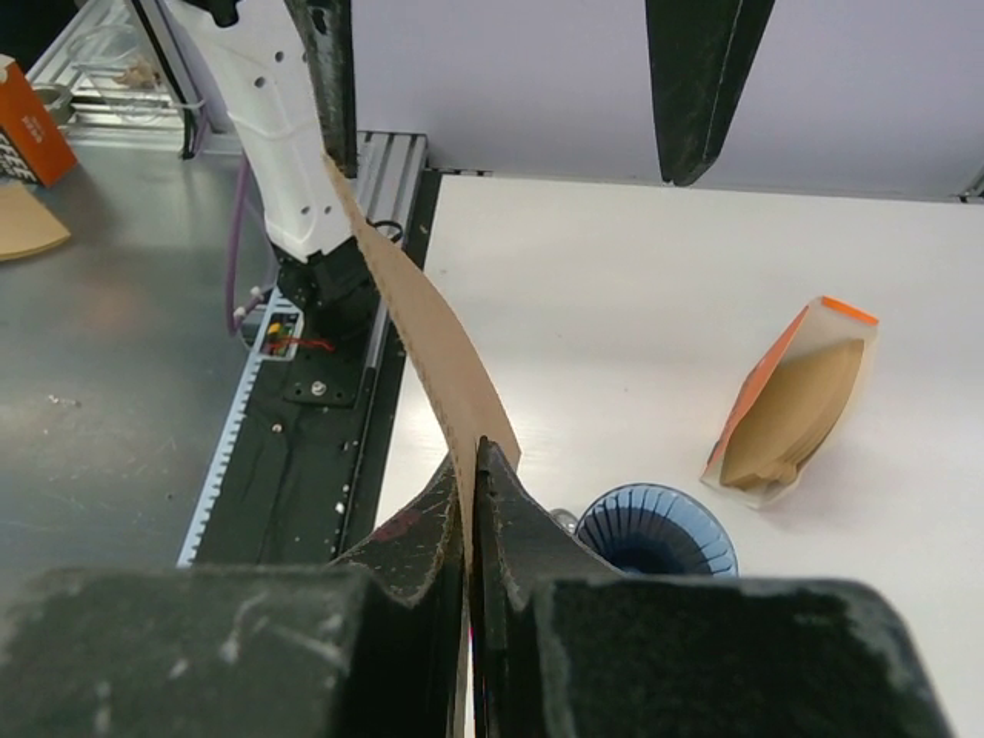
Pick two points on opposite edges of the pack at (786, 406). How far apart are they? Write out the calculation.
True size ≈ 18.2 cm
Endpoints: (732, 492), (852, 306)
Size in the image = √((852 - 732)² + (492 - 306)²) = 221 px
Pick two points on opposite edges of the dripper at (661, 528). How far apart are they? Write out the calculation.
True size ≈ 8.8 cm
Endpoints: (574, 528), (723, 528)
Size in the image = 723 - 574 = 149 px
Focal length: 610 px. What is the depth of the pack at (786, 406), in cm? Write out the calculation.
Depth = focal length × true size / size in the image = 610 × 18.2 / 221 = 50.2 cm
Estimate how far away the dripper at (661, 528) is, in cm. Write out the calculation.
Depth = focal length × true size / size in the image = 610 × 8.8 / 149 = 36.0 cm
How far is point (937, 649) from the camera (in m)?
0.463
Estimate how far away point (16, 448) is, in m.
0.552
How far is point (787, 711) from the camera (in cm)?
3.0
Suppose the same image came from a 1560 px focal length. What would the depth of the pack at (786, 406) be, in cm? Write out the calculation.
Depth = focal length × true size / size in the image = 1560 × 18.2 / 221 = 128.5 cm
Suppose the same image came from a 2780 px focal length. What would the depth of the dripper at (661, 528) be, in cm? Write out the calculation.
Depth = focal length × true size / size in the image = 2780 × 8.8 / 149 = 164.2 cm
